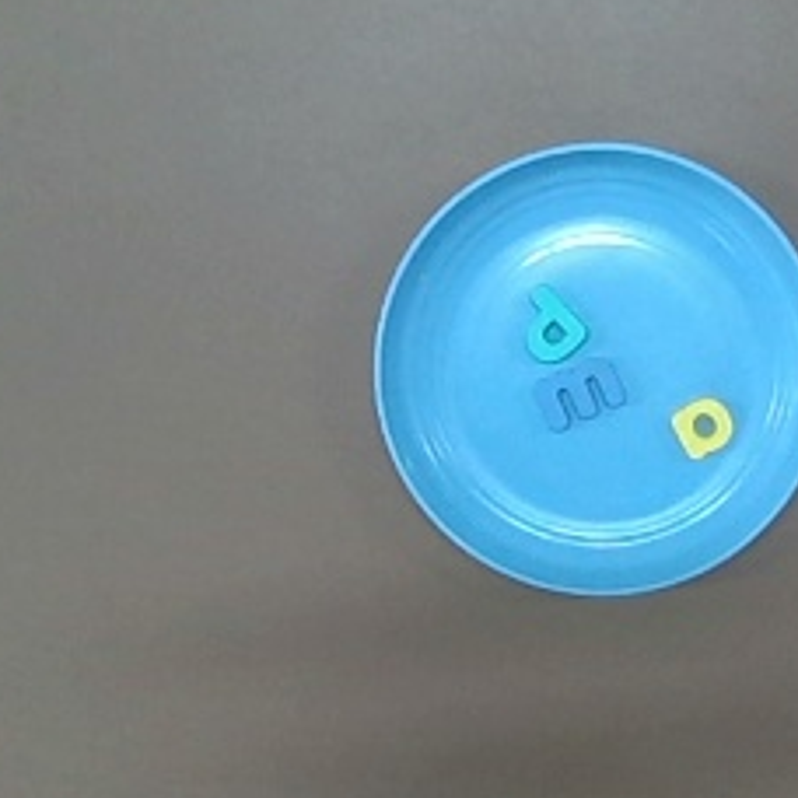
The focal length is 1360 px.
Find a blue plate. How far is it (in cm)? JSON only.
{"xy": [600, 330], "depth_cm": 60.5}
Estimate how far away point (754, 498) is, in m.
0.60
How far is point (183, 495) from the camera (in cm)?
62.6
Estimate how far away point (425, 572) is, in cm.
63.1
